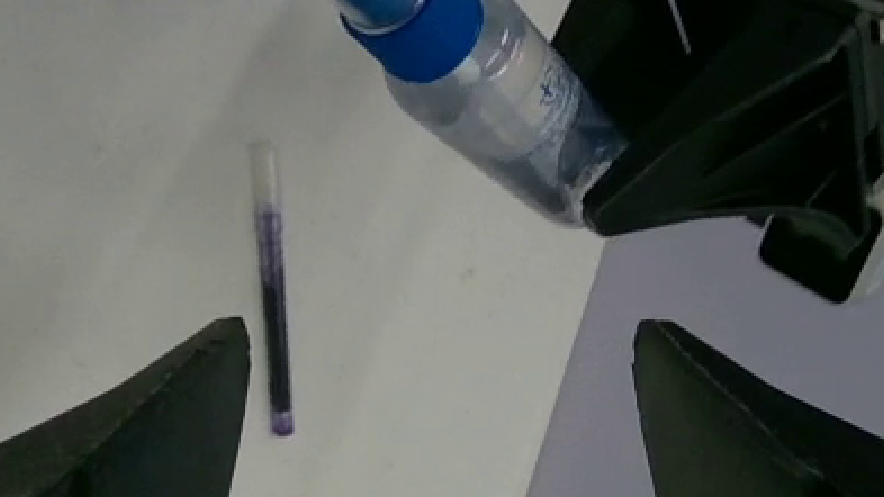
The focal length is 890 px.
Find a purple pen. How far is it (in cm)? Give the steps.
Location: (262, 154)
Edges: (262, 142), (284, 435)
Size in the image = √((284 − 262)² + (435 − 142)²) = 294 px
Physical size ≈ 14.2 cm
Distance = focal length × physical size / size in the image = 890 × 14.2 / 294 = 43.0 cm
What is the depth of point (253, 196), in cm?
39.4
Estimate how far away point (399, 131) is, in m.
0.501
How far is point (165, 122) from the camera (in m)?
0.343
